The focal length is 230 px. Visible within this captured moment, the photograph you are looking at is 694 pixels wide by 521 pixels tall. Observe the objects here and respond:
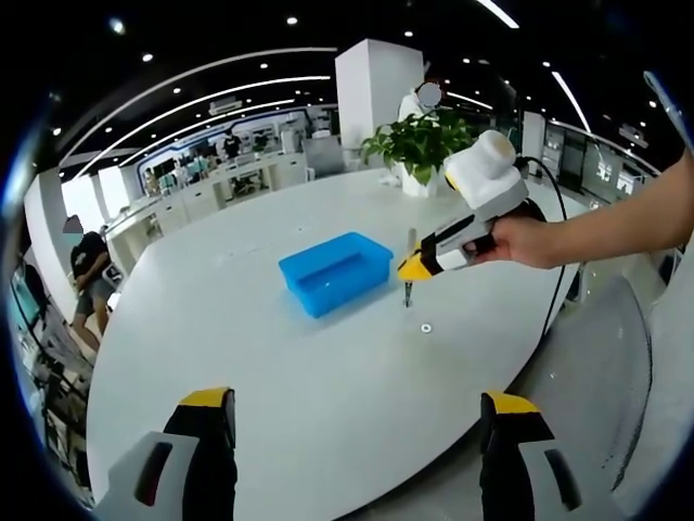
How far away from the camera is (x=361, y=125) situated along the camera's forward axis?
8.345ft

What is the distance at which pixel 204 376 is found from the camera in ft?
0.87

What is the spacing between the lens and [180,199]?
180.9 cm

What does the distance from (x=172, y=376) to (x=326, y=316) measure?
11.38 inches

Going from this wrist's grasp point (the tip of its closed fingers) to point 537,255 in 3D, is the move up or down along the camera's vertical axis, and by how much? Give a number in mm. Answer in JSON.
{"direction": "up", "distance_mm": 85}

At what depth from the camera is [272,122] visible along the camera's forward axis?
4351mm

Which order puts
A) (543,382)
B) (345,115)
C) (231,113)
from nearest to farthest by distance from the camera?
(543,382)
(345,115)
(231,113)

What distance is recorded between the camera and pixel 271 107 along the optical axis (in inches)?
161.63

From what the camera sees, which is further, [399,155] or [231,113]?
[231,113]

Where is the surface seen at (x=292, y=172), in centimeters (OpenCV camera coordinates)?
(-77.7, -125.3, 235.3)

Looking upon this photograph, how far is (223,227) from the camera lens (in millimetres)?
724

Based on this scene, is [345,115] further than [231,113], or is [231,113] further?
[231,113]

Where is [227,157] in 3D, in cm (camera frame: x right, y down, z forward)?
(-300.1, -278.5, 401.9)

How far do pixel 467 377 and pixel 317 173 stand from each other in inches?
101.35

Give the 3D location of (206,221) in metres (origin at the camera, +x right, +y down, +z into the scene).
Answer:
(-0.668, -0.257, 0.817)

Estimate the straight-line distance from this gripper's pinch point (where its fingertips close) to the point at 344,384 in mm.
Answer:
162

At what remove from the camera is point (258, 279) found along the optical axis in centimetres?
44.6

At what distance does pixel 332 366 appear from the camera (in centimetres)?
28.2

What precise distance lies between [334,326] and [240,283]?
9.68 inches

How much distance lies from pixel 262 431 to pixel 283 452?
0.04 metres

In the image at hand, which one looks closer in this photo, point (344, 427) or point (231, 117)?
point (344, 427)

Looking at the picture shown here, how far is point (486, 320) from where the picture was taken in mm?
317

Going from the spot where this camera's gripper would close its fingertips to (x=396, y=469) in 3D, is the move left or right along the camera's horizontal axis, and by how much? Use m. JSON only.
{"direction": "right", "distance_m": 0.034}

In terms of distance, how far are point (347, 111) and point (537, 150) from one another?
15.193 ft

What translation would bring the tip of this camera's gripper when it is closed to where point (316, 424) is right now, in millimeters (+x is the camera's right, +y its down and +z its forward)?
(-53, 104, 104)

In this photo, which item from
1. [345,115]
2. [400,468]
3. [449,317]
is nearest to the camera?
[400,468]
